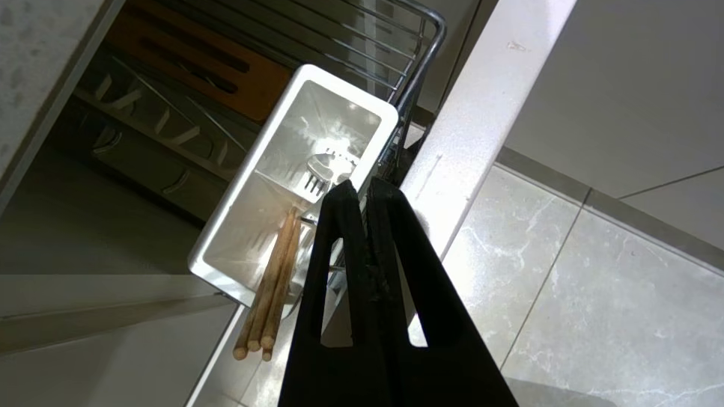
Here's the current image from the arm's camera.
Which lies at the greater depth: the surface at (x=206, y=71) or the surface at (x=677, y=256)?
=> The surface at (x=677, y=256)
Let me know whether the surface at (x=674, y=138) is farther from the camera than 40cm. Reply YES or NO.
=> YES
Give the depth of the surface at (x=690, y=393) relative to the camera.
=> Around 84.4cm
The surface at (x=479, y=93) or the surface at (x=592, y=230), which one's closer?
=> The surface at (x=479, y=93)
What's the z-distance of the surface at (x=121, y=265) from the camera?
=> Around 25.9cm
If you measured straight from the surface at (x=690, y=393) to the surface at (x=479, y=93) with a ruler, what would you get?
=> Around 94.3cm
